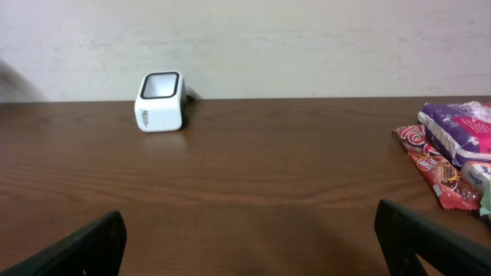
the purple pack horizontal offset from tool tip (cm): right by 30.5
distance from camera to the purple pack (cm): 35.2
